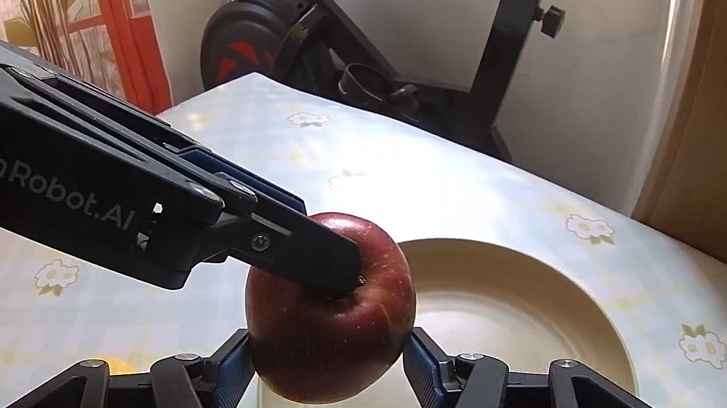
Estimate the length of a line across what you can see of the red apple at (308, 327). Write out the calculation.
Real size ≈ 5.7 cm
Edge pixels: (257, 372), (400, 249)
Apparent size = √((400 − 257)² + (372 − 249)²) = 189 px
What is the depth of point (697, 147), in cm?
26.6
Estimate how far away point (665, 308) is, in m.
0.24
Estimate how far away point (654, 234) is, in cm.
30.1
